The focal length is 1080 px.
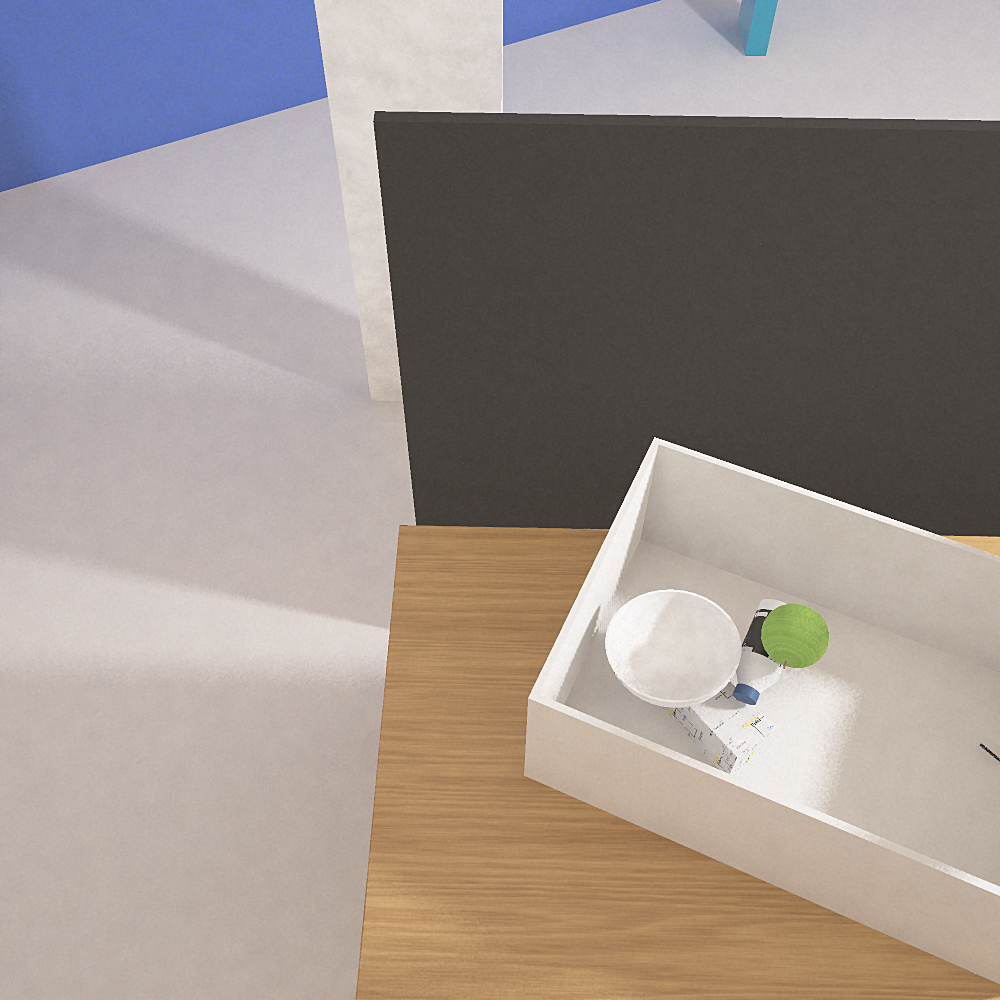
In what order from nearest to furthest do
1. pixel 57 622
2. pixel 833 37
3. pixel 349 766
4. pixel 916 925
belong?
pixel 916 925, pixel 349 766, pixel 57 622, pixel 833 37

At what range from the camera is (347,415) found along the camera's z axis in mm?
2666

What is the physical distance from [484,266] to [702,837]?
77.8 cm

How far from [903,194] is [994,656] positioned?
0.604 m

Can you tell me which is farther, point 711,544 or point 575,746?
point 711,544

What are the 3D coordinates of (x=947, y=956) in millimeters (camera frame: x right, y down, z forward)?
(500, 510, 1211)

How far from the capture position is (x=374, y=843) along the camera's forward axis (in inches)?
51.10

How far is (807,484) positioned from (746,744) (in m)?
0.667

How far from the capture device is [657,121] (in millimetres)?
1282

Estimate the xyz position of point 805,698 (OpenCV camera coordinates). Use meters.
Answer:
(0.397, 0.258, 1.407)

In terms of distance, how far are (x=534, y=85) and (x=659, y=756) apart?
2.838m

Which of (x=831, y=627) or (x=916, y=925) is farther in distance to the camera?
(x=831, y=627)

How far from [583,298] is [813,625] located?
55.2 centimetres

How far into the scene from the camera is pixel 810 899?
4.120ft

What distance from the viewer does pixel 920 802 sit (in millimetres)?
1326

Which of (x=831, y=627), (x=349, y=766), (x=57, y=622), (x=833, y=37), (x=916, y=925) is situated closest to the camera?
(x=916, y=925)

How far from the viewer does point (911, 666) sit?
1.435 metres

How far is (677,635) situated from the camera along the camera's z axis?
4.504 ft

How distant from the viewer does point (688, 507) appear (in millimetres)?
1449

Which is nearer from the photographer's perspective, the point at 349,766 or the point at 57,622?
the point at 349,766

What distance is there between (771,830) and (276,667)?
4.388 ft

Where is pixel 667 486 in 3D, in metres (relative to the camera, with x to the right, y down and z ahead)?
(0.222, -0.018, 1.434)

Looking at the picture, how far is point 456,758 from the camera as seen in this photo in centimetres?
136.1
